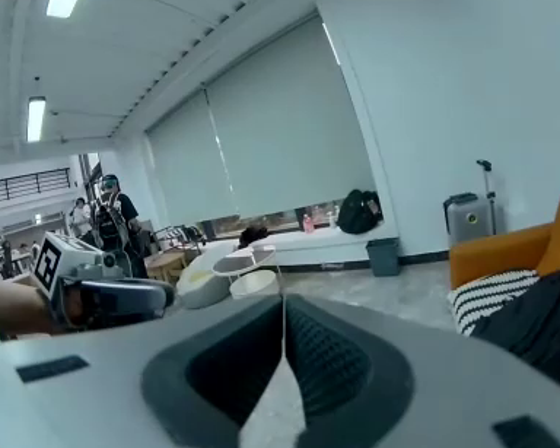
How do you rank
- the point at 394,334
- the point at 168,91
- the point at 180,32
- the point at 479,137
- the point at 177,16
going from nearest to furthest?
the point at 394,334
the point at 479,137
the point at 177,16
the point at 180,32
the point at 168,91

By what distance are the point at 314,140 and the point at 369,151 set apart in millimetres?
597

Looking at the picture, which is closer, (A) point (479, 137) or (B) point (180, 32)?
(A) point (479, 137)

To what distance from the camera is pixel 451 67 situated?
112.8 centimetres

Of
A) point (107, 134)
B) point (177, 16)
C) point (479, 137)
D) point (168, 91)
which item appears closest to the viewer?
point (479, 137)

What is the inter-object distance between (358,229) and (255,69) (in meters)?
2.04

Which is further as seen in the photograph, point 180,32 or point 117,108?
point 117,108

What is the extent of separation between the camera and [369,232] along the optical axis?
1.90 meters

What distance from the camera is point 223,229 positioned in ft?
10.88

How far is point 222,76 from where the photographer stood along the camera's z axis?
232.4 cm

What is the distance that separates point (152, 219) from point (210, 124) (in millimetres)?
2137

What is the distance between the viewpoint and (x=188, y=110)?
2.76 m

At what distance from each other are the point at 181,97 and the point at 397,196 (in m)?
3.07

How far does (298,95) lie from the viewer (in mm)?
1967

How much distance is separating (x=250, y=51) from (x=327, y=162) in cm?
158.2

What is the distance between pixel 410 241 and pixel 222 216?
2.32m

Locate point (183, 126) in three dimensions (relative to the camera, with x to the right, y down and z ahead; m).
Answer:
(-1.459, -1.414, 2.907)

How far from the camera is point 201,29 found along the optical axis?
1813 mm

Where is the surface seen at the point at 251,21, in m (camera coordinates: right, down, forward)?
(-0.295, -1.996, 1.629)

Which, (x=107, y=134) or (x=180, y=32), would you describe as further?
(x=107, y=134)

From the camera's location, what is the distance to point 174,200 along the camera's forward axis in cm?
350.6

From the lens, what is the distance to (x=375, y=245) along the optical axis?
5.832 feet

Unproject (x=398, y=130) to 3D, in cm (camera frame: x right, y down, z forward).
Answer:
(94.4, -70.9, 150.5)
